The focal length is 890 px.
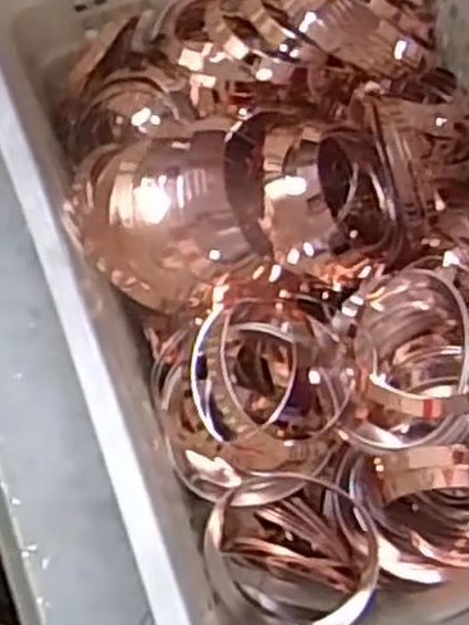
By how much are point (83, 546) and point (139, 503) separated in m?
0.127

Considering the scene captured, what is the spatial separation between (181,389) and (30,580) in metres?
0.151

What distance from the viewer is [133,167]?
1.942ft

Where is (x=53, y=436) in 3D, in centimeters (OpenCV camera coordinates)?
(-11.8, 8.0, 60.0)

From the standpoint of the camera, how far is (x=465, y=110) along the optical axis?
67.7 centimetres

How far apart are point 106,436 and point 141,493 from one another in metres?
0.035

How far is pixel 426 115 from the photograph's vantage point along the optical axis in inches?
25.87

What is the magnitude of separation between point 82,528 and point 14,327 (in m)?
0.142

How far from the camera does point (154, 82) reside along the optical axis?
0.660 metres

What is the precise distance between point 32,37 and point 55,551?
412 millimetres

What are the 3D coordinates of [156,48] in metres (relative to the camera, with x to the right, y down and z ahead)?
(-0.060, -0.207, 0.690)

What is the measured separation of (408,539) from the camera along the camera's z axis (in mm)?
614

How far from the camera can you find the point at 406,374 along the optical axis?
22.45 inches

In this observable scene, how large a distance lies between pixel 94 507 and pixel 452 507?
0.237m

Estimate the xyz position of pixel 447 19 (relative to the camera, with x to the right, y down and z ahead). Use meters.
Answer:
(0.170, -0.234, 0.688)

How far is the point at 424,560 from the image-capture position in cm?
60.3

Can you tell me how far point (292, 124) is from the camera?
626 millimetres

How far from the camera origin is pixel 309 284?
59.7cm
